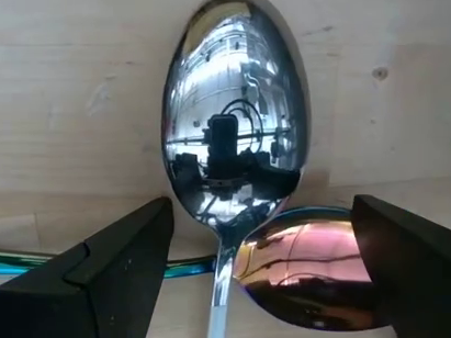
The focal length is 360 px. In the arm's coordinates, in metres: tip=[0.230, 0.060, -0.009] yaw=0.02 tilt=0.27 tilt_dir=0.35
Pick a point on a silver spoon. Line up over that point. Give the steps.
Silver spoon: at (234, 164)
Going straight down, the gripper lands at: (258, 207)
Error right in the picture ≈ -0.011 m
Error up in the picture ≈ 0.018 m
Picture right, in the arm's axes = (cos(yaw), sin(yaw)) = (cos(0.02), sin(0.02)) = (1.000, 0.020)
Picture up, in the arm's axes = (-sin(yaw), cos(yaw)) = (-0.020, 1.000)
Move = error right * picture right + error up * picture up = -0.011 * (1.000, 0.020) + 0.018 * (-0.020, 1.000) = (-0.011, 0.018) m
Target = tip + move = (0.230, 0.060) + (-0.011, 0.018) = (0.219, 0.078) m
Distance to move = sqrt((-0.011)^2 + 0.018^2) = 0.021 m
Lined up before the move (within 0.02 m)? 0.021 >= 0.02, so no
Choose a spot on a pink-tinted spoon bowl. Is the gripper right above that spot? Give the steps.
Pink-tinted spoon bowl: at (304, 268)
Going straight down, the gripper lands at: (258, 207)
Error right in the picture ≈ 0.013 m
Error up in the picture ≈ -0.018 m
Picture right, in the arm's axes = (cos(yaw), sin(yaw)) = (cos(0.02), sin(0.02)) = (1.000, 0.020)
Picture up, in the arm's axes = (-sin(yaw), cos(yaw)) = (-0.020, 1.000)
Move = error right * picture right + error up * picture up = 0.013 * (1.000, 0.020) + (-0.018) * (-0.020, 1.000) = (0.013, -0.018) m
Target = tip + move = (0.230, 0.060) + (0.013, -0.018) = (0.243, 0.042) m
Distance to move = sqrt(0.013^2 + (-0.018)^2) = 0.022 m
Lined up (within 0.02 m)? 0.022 >= 0.02, so no
